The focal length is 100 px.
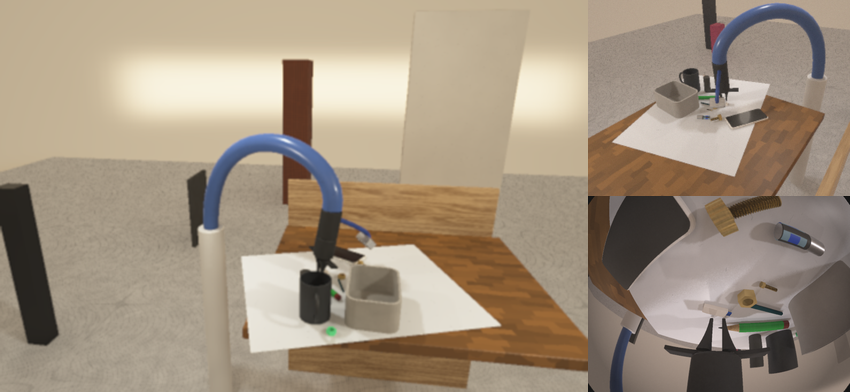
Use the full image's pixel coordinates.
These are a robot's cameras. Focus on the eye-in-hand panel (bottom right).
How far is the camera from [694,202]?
4.6cm

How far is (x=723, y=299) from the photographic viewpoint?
0.12m

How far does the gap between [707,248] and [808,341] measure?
0.449ft

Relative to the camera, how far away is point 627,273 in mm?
83

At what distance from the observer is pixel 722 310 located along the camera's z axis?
125 mm

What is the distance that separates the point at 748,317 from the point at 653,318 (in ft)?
0.65

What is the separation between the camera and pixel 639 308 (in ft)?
0.53

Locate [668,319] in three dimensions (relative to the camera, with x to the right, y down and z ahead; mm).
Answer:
(-101, 51, 174)

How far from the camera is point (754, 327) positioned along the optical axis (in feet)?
0.48

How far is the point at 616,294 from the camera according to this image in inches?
5.27

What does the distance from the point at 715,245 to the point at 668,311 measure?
0.14 meters

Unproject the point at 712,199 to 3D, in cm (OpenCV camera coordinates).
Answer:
(-0.5, -6.3, 4.5)

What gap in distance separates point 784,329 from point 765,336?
5.1cm

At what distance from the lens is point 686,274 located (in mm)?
94

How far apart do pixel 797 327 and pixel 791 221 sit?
0.380ft

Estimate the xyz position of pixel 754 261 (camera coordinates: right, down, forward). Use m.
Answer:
(0.030, -0.028, 0.078)

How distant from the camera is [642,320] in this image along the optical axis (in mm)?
1065
